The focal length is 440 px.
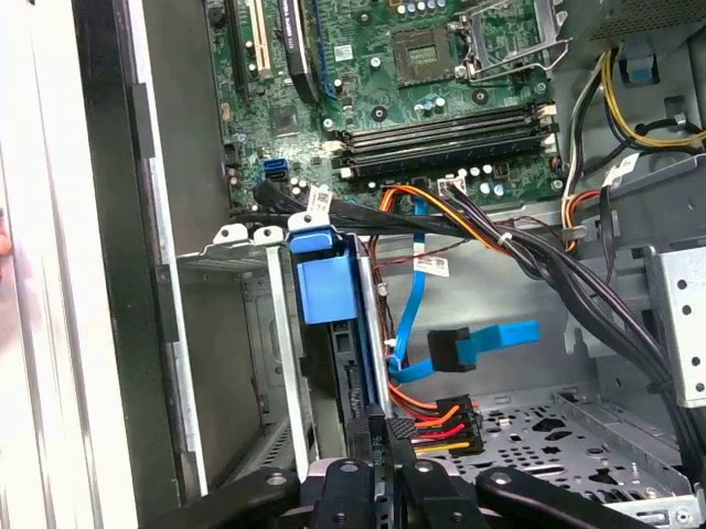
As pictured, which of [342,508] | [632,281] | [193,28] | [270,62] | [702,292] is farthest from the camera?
[270,62]

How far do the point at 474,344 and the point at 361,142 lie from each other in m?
0.219

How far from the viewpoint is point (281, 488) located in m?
0.103

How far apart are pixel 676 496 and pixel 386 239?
0.191m

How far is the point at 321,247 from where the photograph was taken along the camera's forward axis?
0.182 metres

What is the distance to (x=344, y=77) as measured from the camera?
1.084 feet

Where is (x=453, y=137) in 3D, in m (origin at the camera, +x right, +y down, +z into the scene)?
(0.075, -0.097, 0.317)

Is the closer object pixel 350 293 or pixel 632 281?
pixel 350 293

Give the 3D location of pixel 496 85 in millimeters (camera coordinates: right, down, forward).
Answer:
(108, -137, 321)

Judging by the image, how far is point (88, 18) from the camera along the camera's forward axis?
17.7cm

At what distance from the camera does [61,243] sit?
14.31 inches

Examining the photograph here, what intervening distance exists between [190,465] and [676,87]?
0.403 m

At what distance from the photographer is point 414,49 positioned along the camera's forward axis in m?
0.326

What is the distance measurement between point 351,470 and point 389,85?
11.41 inches

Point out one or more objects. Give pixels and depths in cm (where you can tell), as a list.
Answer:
- blue data cable (485, 342)
- disk (329, 279): 18.5 cm

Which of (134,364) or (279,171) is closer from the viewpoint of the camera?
(134,364)

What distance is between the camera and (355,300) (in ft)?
0.618

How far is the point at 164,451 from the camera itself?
0.170 m
